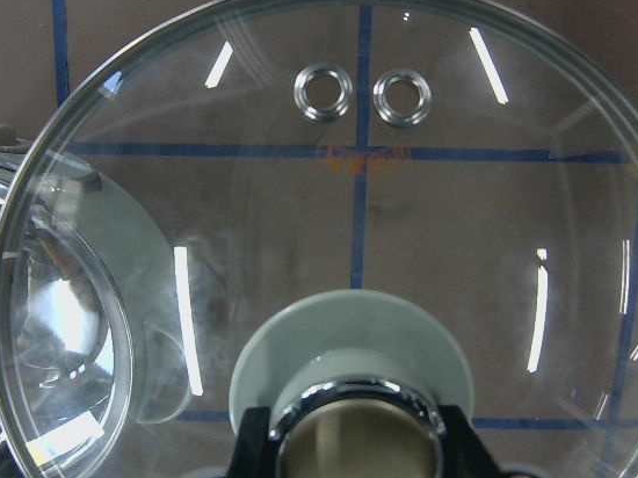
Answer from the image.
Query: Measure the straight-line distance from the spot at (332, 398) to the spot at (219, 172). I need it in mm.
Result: 291 mm.
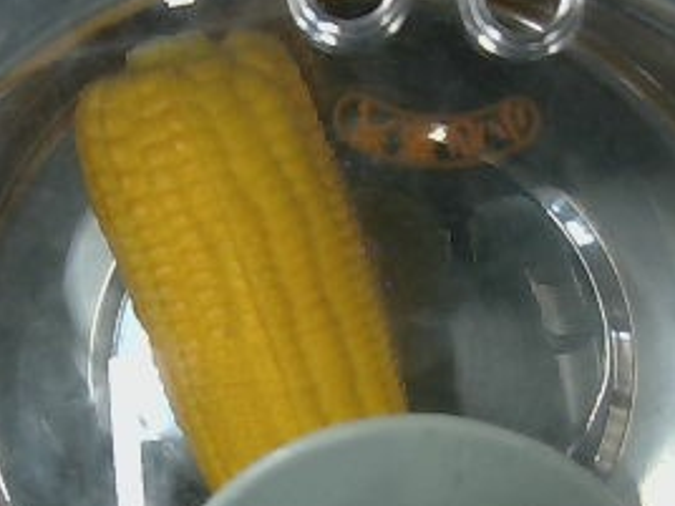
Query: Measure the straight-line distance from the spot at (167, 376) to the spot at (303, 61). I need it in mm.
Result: 71 mm.
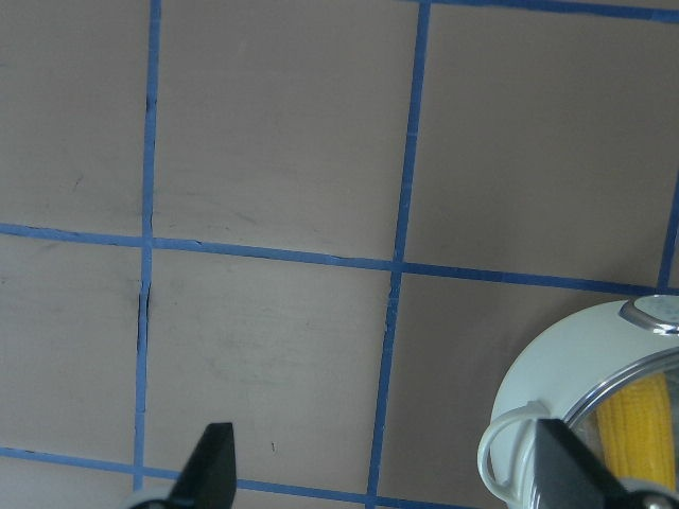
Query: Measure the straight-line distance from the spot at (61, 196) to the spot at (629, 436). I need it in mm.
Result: 534 mm.
